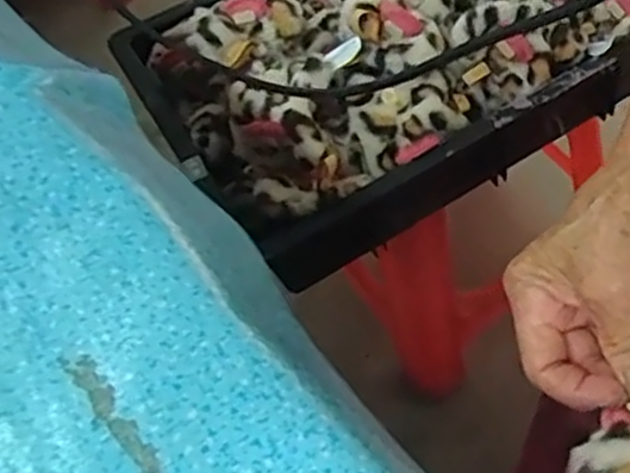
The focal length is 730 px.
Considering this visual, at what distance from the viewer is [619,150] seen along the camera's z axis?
0.315 meters

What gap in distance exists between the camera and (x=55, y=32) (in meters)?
1.618

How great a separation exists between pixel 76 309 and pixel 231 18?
435 mm

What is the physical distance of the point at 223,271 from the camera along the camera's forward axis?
258 mm

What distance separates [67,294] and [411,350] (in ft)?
2.222

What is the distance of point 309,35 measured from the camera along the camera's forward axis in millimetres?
622

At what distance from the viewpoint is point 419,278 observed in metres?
0.873

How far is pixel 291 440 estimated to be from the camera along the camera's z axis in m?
0.207

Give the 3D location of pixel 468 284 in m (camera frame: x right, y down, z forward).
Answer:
(0.188, 0.058, 0.870)

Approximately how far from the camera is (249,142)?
1.949ft

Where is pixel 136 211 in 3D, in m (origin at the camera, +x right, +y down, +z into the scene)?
(-0.055, -0.009, 0.270)

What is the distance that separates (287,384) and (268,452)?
20mm

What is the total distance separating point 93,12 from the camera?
65.50 inches

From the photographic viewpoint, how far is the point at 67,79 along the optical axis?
1.100 ft

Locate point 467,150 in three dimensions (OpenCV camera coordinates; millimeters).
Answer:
(123, -69, 574)

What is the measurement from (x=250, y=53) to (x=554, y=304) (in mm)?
387
